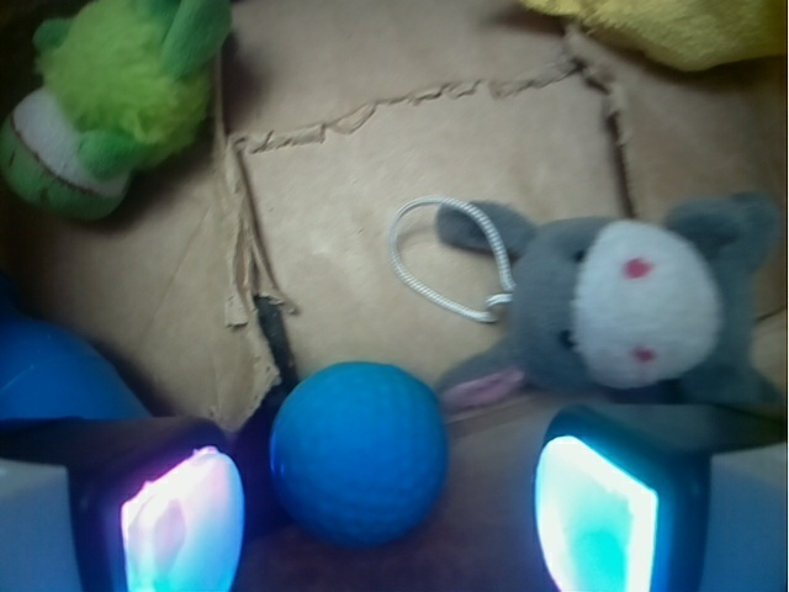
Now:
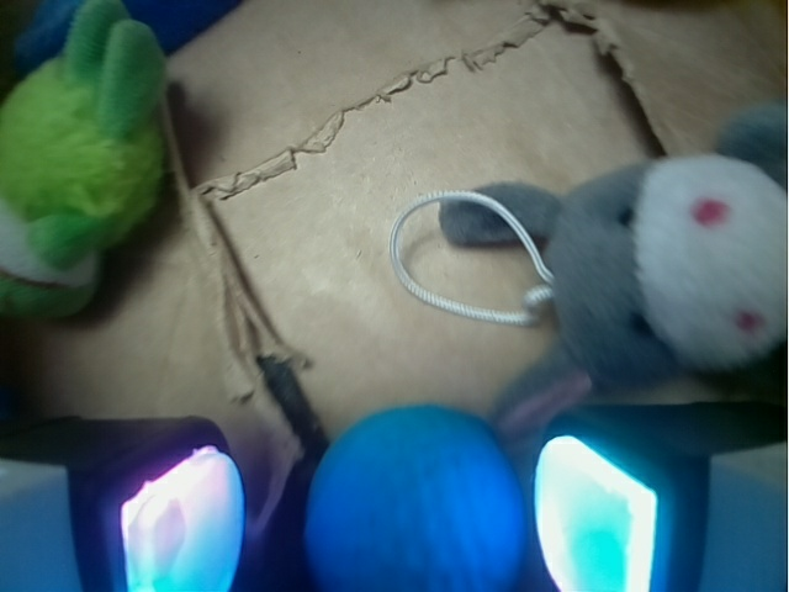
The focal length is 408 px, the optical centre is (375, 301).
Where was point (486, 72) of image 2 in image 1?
[507, 102]
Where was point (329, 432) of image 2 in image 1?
[302, 371]
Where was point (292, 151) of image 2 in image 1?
[323, 125]
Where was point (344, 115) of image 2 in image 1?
[376, 106]
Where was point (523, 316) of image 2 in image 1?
[483, 314]
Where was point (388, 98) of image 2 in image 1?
[418, 102]
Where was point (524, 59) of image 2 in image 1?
[541, 99]
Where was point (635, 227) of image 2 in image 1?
[582, 265]
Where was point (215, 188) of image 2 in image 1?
[247, 139]
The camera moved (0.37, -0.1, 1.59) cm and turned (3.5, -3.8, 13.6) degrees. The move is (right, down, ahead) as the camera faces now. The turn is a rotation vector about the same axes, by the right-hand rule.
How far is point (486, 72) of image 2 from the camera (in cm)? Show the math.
Match in image 1: (507, 102)
Lens distortion: too large to triangulate
Depth ≈ 10.1 cm
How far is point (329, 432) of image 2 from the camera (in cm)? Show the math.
Match in image 1: (302, 371)
Lens distortion: small
With the camera's turn undone = (302, 371) rotated by (-3.5, 3.8, -13.6) degrees = (350, 408)
Parallax in y = 408 − 432 = -24 px
Pixels from centre = 408 − 301 = 107 px
Depth = (focal length × move down − pixels from centre × move ahead) ÷ parallax = (408 × (-0.1) − 107 × 1.59) ÷ (-24) = (-40.8 − 170.13) ÷ (-24) = -210.93 ÷ (-24) = 8.8 cm
